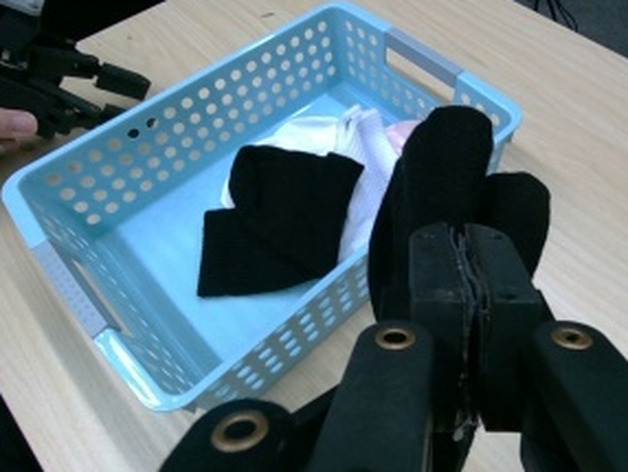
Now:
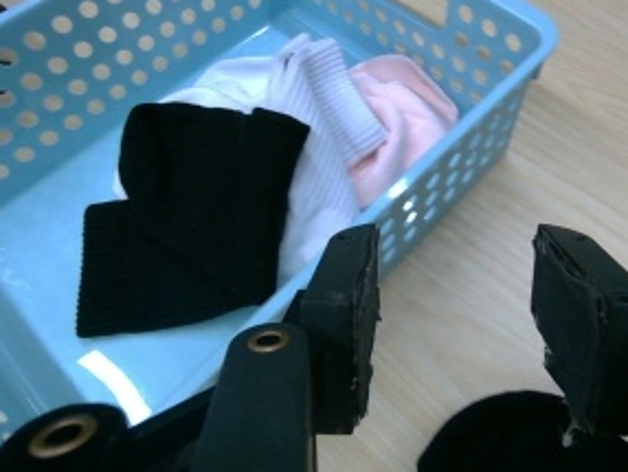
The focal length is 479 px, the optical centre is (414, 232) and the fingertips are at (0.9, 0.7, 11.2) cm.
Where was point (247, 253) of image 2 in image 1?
[319, 243]
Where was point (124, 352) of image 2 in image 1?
[226, 307]
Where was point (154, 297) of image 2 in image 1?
[250, 272]
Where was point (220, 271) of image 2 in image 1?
[299, 255]
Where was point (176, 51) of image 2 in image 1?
[265, 110]
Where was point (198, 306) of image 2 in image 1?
[280, 279]
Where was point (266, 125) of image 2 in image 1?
[336, 164]
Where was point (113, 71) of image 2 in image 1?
[225, 123]
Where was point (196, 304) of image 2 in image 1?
[279, 277]
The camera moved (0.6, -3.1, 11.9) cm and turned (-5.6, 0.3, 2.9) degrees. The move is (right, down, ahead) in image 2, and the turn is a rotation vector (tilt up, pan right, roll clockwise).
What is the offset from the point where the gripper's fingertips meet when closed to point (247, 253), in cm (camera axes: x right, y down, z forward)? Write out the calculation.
In image 1: (319, 243)
Lens distortion: small
Without the rotation = (319, 243) rotated by (5.6, -0.3, -2.9) degrees = (316, 201)
Disparity in x = 316 - 247 = 69 px
Pixels from centre = 316 - 414 = -98 px
Depth = (focal length * move right - pixels from centre * move ahead) / disparity = (479 * 0.6 - (-98) * 11.9) / 69 = (287.4 - (-1166.2)) / 69 = 1453.6 / 69 = 21.1 cm
Right of the camera = (x - centre x) * depth / focal length = (247 - 414) * 21.1 / 479 = -7.4 cm
Down from the camera = (y - centre y) * depth / focal length = (253 - 232) * 21.1 / 479 = 0.9 cm
From the fingertips = (right, down, depth) - fingertips = (-7.4, 0.9, 21.1) - (0.9, 0.7, 11.2) = (-8.3, 0.2, 9.9) cm
Would the fingertips close on that exact spot? no
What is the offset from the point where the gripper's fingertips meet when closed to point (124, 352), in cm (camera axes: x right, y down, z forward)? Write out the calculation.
In image 1: (226, 307)
Lens distortion: small
Without the rotation = (226, 307) rotated by (5.6, -0.3, -2.9) degrees = (228, 269)
Disparity in x = 228 - 124 = 104 px
Pixels from centre = 228 - 414 = -186 px
Depth = (focal length * move right - pixels from centre * move ahead) / disparity = (479 * 0.6 - (-186) * 11.9) / 104 = (287.4 - (-2213.4)) / 104 = 2500.8 / 104 = 24.0 cm
Right of the camera ~ -14.7 cm
Down from the camera ~ 6.1 cm
From the fingertips = (right, down, depth) - fingertips = (-14.7, 6.1, 24.0) - (0.9, 0.7, 11.2) = (-15.6, 5.4, 12.8) cm
Would the fingertips close on that exact spot? no
